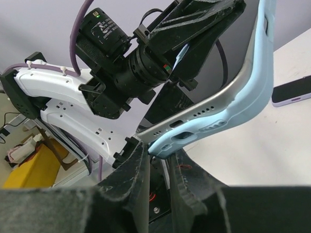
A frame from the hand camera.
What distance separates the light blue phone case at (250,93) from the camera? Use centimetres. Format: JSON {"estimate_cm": 8.1}
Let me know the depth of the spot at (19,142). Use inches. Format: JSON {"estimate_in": 125.9}
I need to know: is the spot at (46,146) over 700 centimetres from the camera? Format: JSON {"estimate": false}
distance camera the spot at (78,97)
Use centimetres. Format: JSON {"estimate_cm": 37.7}
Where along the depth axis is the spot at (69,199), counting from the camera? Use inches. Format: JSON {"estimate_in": 1.3}
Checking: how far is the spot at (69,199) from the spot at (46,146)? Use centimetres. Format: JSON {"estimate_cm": 332.7}
